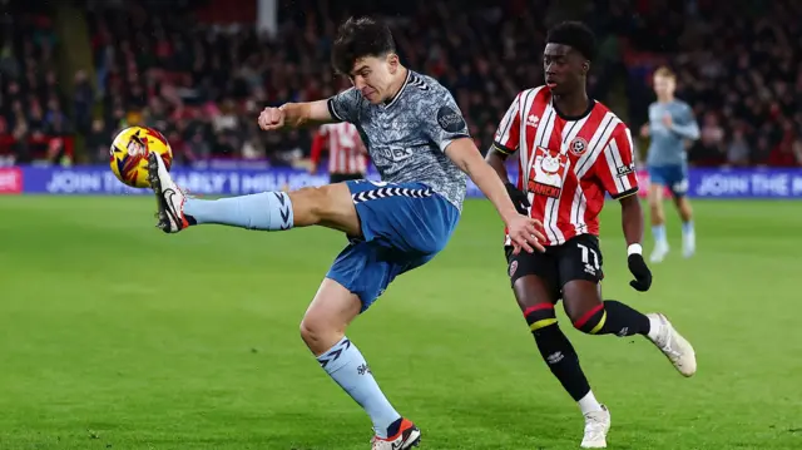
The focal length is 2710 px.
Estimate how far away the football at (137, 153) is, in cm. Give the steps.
Edges: (109, 157), (172, 157)
Real size ≈ 26.9 cm
Size in the image = 172 − 109 = 63 px
Distance from the camera = focal length × real size / size in the image = 2710 × 26.9 / 63 = 1157.1 cm
